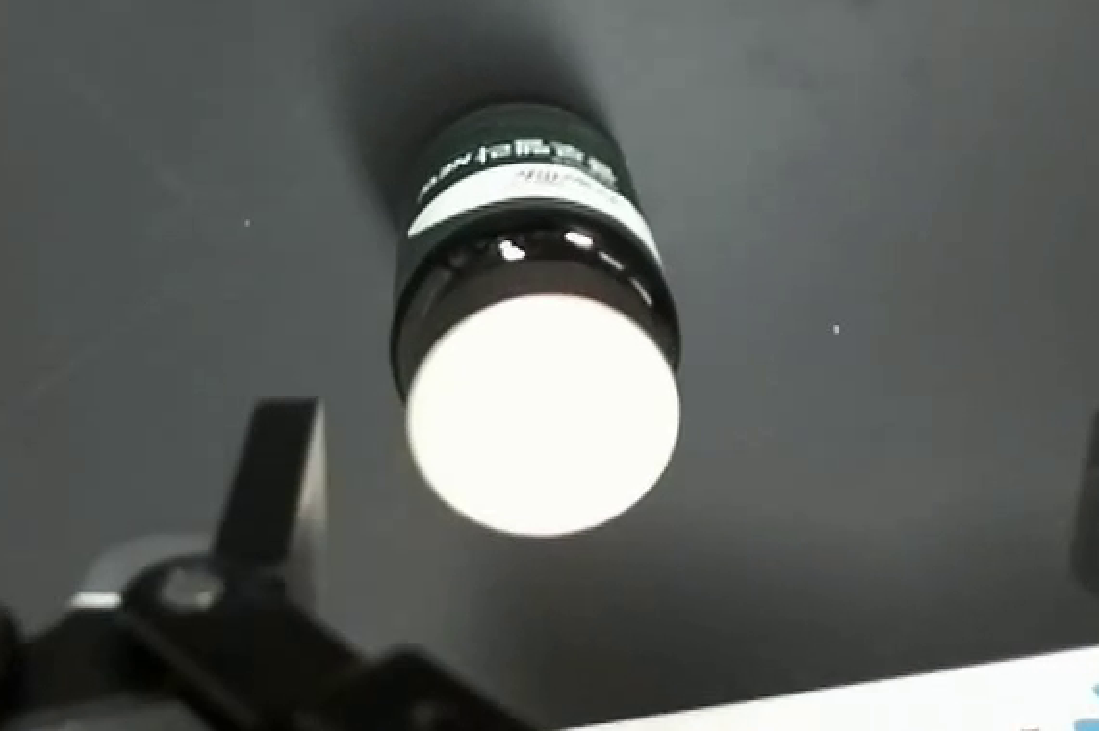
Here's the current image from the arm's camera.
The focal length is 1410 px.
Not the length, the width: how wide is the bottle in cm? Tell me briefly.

About 5.9 cm.

